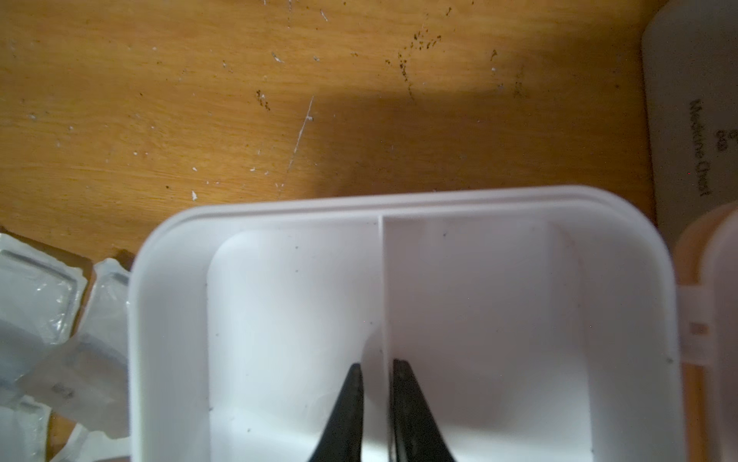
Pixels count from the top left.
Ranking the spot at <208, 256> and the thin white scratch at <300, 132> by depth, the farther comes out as the thin white scratch at <300, 132>.
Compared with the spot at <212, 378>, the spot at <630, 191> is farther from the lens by 0.101 meters.
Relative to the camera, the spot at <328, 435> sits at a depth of 0.065 meters.
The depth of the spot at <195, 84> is 0.221 meters.
